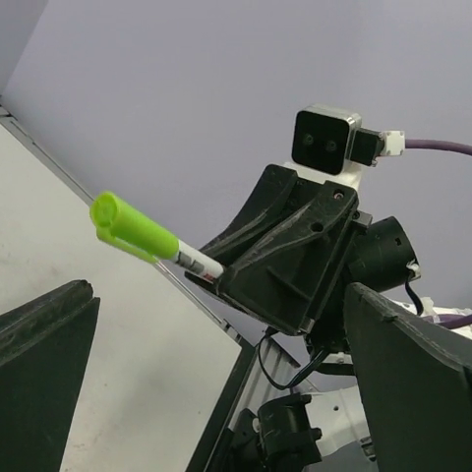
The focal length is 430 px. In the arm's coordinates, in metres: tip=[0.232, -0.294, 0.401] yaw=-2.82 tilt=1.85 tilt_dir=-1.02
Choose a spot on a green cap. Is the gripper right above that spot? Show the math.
Green cap: at (128, 230)
Going straight down, the gripper lands: below the image
Offset right in the image ≈ -0.036 m
Offset up in the image ≈ -0.002 m
Image right, in the arm's axes = (cos(yaw), sin(yaw)) = (cos(-2.82), sin(-2.82)) = (-0.949, -0.316)
Image up, in the arm's axes = (-sin(yaw), cos(yaw)) = (0.316, -0.949)
Move = offset right × image right + offset up × image up = -0.036 × (-0.949, -0.316) + (-0.002) × (0.316, -0.949) = (0.034, 0.013) m
New position = tip + move = (0.232, -0.294) + (0.034, 0.013) = (0.266, -0.281) m
Length of the move = √(0.034² + 0.013²) = 0.036 m
Lined up (within 0.02 m)? 0.036 ≥ 0.02, so no
